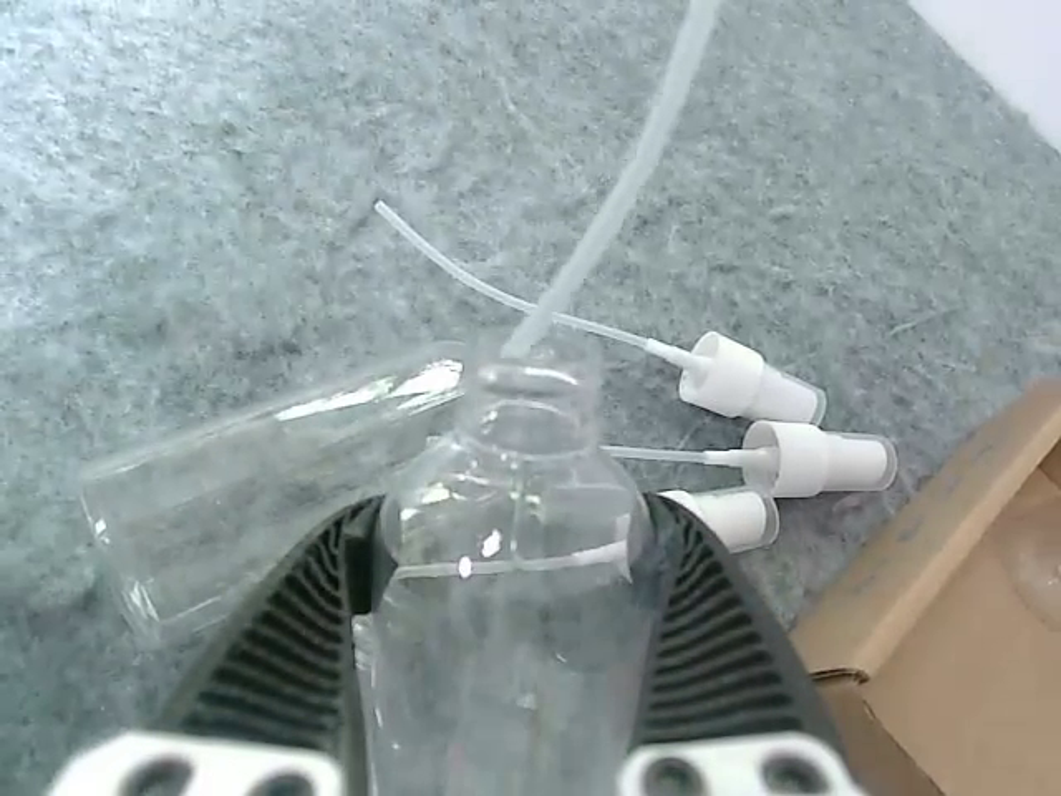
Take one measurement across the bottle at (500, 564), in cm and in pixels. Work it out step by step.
Physical span ~ 4.1 cm
Endpoints: (393, 564), (662, 564)
Span in pixels = 662 - 393 = 269 px
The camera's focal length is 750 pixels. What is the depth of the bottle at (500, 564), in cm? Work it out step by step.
Distance = focal length * physical span / span in pixels = 750 * 4.1 / 269 = 11.4 cm
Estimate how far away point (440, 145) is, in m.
0.25
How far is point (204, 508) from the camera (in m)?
0.18
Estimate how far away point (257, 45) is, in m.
0.25
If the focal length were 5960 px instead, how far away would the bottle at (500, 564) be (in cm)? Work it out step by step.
Distance = focal length * physical span / span in pixels = 5960 * 4.1 / 269 = 90.8 cm
